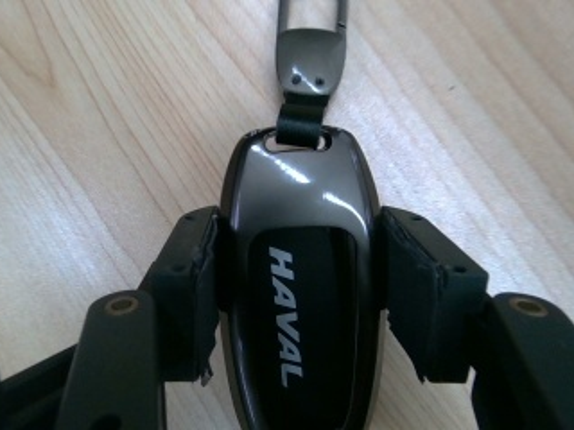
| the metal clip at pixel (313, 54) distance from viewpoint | 4.0 in |
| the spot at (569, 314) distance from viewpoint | 4.7 in |
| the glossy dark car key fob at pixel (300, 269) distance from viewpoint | 3.5 in |
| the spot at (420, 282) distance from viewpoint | 3.1 in |
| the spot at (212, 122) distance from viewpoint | 4.9 in |
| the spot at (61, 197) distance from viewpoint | 5.0 in |
